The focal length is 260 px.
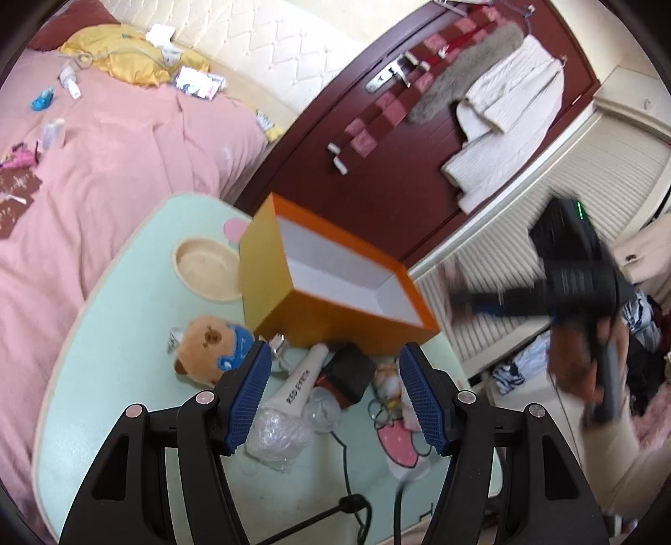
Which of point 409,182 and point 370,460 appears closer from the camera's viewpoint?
point 370,460

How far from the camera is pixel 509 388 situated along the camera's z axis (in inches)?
22.67

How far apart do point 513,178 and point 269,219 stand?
111.3 centimetres

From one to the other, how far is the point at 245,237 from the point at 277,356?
130mm

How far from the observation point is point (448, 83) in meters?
0.60

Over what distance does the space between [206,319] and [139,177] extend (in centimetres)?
28.0

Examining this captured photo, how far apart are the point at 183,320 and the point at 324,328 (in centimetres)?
11.4

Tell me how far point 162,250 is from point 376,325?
0.672 feet

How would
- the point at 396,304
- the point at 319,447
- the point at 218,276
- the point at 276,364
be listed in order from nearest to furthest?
the point at 319,447 < the point at 276,364 < the point at 218,276 < the point at 396,304

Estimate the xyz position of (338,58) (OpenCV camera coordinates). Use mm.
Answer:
(17, -756, 639)

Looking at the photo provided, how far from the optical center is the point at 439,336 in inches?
20.41

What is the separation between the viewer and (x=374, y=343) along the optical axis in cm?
26.4

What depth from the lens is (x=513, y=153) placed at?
72.6cm

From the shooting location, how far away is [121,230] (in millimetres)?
219

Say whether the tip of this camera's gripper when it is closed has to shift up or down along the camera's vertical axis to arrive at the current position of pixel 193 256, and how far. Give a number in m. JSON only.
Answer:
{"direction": "up", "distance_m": 0.058}

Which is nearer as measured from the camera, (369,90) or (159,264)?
(159,264)

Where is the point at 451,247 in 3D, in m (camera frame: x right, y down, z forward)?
(0.532, -0.150, 1.074)

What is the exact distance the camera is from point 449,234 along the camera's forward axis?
3.539 ft

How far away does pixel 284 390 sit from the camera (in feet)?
0.57

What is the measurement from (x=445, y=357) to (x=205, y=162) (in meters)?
0.59

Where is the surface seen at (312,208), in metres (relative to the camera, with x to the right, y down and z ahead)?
(-0.085, -0.293, 1.022)

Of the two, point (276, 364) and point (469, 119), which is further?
point (469, 119)

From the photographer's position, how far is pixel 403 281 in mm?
385

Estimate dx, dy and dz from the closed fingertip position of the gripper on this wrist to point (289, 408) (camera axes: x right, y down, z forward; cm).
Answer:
(-3.1, 5.5, 3.3)

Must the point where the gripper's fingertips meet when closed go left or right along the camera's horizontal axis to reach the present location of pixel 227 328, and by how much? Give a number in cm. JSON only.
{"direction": "left", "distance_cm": 6.7}

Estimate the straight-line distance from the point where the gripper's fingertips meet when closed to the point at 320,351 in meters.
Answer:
0.09

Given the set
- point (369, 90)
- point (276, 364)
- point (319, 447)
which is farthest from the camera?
point (369, 90)
